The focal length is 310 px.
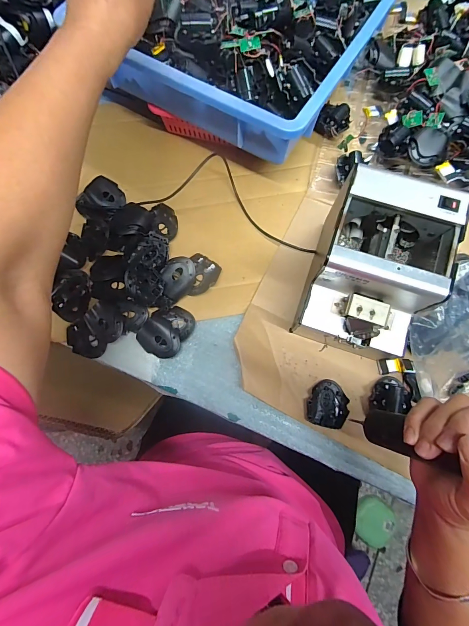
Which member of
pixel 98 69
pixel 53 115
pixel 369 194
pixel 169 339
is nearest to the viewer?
pixel 53 115

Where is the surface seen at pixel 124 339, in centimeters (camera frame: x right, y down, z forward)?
(-15.7, 3.9, 44.5)

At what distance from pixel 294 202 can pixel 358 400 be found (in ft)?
1.011

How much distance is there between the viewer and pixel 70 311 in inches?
17.71

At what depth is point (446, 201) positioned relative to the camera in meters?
0.322

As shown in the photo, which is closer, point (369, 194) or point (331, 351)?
point (369, 194)

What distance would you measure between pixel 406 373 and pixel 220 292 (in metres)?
0.278

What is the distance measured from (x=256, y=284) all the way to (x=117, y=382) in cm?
30.7

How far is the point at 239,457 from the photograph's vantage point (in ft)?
1.502

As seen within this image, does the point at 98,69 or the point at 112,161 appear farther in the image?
the point at 112,161

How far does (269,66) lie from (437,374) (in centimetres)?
45.9

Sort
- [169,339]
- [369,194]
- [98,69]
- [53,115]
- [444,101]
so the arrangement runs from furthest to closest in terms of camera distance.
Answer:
[444,101] → [169,339] → [369,194] → [98,69] → [53,115]

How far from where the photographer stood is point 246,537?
0.239 m

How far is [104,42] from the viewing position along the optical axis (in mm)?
252

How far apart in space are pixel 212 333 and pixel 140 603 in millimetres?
304

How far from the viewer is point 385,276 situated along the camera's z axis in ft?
1.027

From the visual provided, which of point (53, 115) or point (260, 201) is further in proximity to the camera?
point (260, 201)

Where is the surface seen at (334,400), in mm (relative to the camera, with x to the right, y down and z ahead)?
(133, 116, 414)

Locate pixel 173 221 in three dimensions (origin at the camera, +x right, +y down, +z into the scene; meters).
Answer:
(-0.092, -0.139, 0.473)

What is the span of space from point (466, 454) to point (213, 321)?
32.0 cm

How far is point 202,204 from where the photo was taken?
48.5cm

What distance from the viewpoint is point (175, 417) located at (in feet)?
2.066

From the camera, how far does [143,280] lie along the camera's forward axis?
439mm
